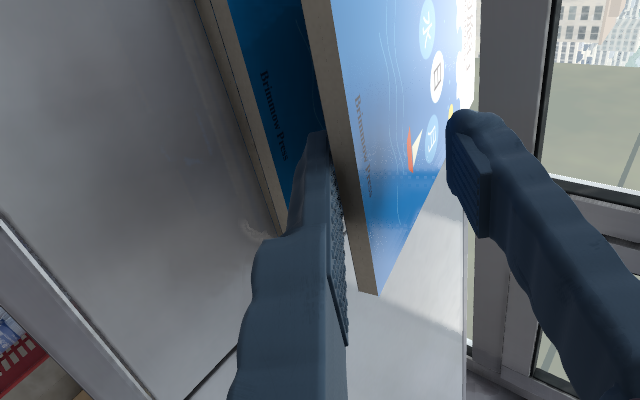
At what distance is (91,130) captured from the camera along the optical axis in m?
0.164

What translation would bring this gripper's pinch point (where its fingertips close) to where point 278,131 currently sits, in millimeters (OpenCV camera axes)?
(-28, -16, 8)

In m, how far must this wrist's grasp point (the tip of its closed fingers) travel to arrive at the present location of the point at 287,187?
0.036

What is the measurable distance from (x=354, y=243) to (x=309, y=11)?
103 millimetres

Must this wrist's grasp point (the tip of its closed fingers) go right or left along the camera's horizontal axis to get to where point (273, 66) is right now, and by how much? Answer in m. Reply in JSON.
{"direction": "left", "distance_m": 0.029}

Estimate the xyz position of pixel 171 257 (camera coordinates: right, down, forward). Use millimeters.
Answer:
(-72, 28, 207)

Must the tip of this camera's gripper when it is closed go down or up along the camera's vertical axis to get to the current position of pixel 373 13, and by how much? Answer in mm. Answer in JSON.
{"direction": "up", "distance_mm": 53}

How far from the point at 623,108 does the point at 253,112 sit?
5.783 m

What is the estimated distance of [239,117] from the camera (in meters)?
0.214

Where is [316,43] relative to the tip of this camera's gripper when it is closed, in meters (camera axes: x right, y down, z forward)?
(-0.009, -0.035, -0.057)

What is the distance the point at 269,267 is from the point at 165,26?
0.378 feet

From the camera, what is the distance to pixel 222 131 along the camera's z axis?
21.2 centimetres

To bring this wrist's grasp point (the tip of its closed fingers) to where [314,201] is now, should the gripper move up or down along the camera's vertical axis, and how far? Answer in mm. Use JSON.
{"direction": "down", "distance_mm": 18}

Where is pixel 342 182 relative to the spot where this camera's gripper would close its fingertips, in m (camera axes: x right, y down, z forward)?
(0.001, 0.011, -0.024)

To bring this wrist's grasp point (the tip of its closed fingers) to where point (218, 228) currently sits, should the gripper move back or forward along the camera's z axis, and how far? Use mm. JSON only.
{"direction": "forward", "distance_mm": 23}

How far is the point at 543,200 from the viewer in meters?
0.129

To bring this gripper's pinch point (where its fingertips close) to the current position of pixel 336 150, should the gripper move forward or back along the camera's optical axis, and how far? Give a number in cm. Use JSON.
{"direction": "back", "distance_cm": 3.3}

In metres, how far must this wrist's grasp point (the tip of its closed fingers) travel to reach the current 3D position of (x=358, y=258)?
0.047

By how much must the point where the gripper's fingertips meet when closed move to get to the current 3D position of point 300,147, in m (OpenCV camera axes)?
(-0.018, -0.010, 0.024)

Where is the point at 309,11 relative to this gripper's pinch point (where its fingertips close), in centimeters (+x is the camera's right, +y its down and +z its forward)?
(-1.1, -4.3, -6.3)
